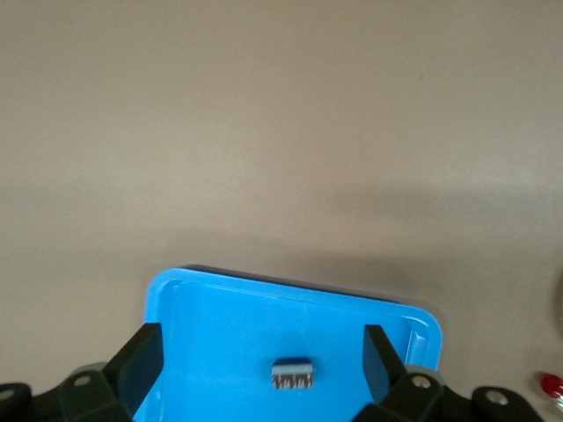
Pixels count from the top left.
How far is it from the fingertips to the blue tray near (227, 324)? Roughly is fine. Tell me briefly. It's 10 in.
